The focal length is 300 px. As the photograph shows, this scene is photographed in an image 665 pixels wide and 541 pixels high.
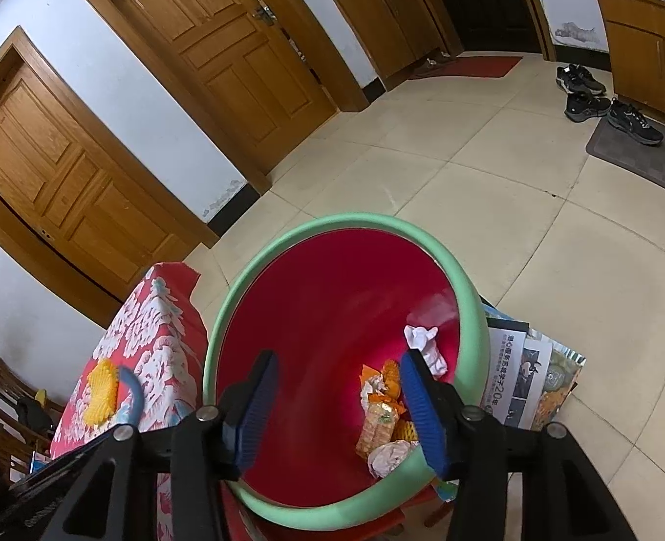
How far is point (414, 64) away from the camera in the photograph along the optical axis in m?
1.823

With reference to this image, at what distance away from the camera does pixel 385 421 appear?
1.055 feet

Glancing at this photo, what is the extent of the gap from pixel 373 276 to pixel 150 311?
0.284 m

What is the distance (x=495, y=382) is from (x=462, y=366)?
258 millimetres

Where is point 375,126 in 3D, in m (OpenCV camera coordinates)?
(0.244, -0.833, 1.581)

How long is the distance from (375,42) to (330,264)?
2064 mm

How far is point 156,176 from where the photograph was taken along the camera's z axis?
4.564 feet

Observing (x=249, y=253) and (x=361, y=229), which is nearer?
(x=361, y=229)

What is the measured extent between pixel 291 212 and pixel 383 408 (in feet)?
4.052

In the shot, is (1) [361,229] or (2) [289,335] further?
(2) [289,335]

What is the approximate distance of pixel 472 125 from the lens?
1.136 meters

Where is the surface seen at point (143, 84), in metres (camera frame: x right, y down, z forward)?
(-0.991, -0.982, 1.113)

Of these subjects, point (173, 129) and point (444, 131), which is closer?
point (444, 131)

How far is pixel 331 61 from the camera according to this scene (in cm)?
161.7

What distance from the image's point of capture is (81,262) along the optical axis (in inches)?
59.46

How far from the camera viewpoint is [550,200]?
0.722m

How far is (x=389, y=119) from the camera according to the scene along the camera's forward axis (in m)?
1.560

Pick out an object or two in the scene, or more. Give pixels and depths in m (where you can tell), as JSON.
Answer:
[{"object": "crumpled white tissue", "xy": [425, 343]}, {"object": "printed cardboard box", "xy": [532, 380], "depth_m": 0.298}]
